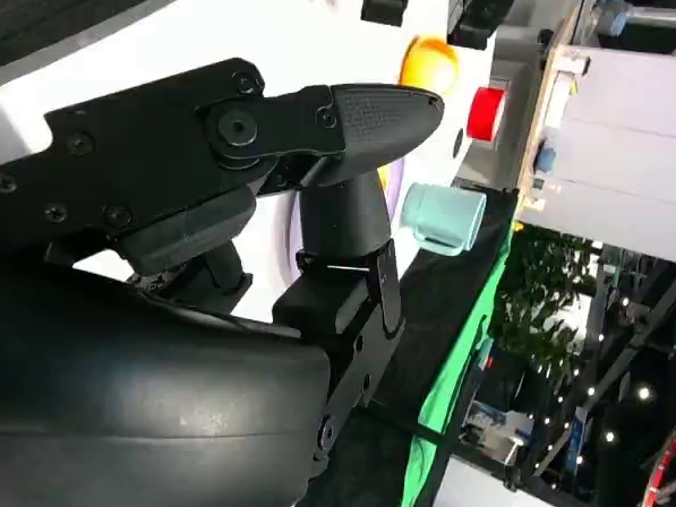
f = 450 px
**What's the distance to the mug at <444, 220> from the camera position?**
0.58 m

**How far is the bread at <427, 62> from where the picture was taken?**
0.43 m

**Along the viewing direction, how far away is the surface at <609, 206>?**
2.28 m

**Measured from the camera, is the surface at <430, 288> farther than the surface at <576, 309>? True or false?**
False

